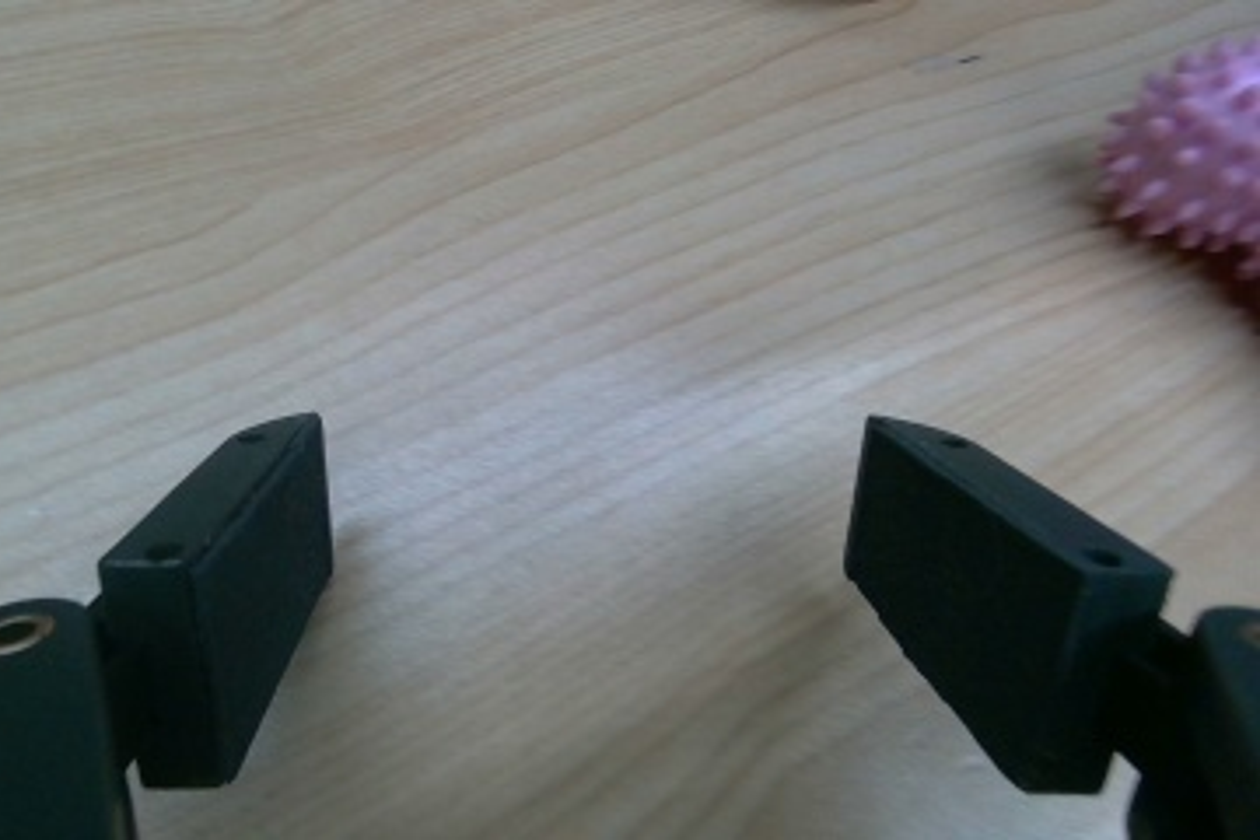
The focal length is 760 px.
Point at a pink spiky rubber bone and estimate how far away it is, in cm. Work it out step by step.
Location: (1181, 152)
Edge pixels: (1181, 57), (1181, 246)
Span in pixels = 246 - 57 = 189 px
Actual span ≈ 3.2 cm
Depth = focal length * actual span / span in pixels = 760 * 3.2 / 189 = 12.9 cm
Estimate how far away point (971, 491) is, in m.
0.074
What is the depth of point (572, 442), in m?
0.117
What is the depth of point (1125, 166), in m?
0.134
